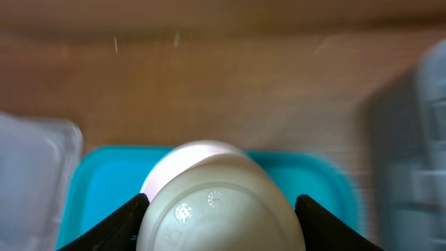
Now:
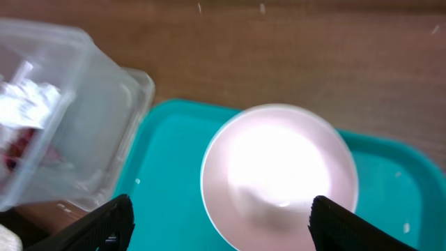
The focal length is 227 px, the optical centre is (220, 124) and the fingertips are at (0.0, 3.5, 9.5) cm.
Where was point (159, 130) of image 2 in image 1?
[93, 180]
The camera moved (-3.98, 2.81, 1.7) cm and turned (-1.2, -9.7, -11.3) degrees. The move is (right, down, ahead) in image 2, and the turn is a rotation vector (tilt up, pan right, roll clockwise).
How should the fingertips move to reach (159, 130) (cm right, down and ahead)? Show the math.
In image 1: (93, 180)
Lens distortion: small
Corrected for the turn = (93, 180) rotated by (1.2, 9.7, 11.3) degrees = (133, 151)
Parallax in x = 133 - 159 = -26 px
Pixels from centre = 133 - 220 = -87 px
Depth = (focal length * move right - pixels from centre * move ahead) / parallax = (227 * (-3.98) - (-87) * 1.7) / (-26) = (-903.46 - (-147.9)) / (-26) = -755.56 / (-26) = 29.1 cm
Right of the camera = (x - centre x) * depth / focal length = (159 - 220) * 29.1 / 227 = -7.8 cm
Down from the camera = (y - centre y) * depth / focal length = (130 - 124) * 29.1 / 227 = 0.8 cm
Offset = (right, down, depth) - fingertips = (-7.8, 0.8, 29.1) - (0.0, 3.5, 9.5) = (-7.8, -2.7, 19.6) cm
If I closed now, would that point be between the fingertips? no
